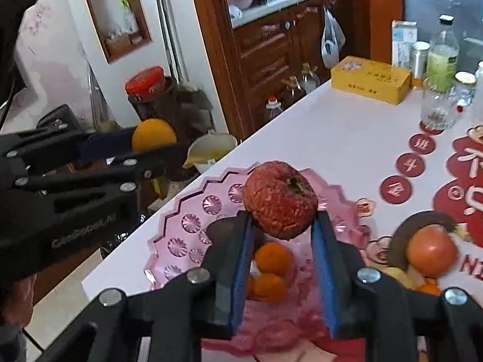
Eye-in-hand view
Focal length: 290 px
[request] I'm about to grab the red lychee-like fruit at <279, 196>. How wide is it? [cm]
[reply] Around 2.6 centimetres
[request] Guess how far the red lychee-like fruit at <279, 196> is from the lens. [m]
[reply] Around 0.111 metres
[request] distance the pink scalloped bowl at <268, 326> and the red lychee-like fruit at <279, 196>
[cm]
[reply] Around 25.7 centimetres
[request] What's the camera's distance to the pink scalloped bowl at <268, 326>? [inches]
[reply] Around 11.3 inches
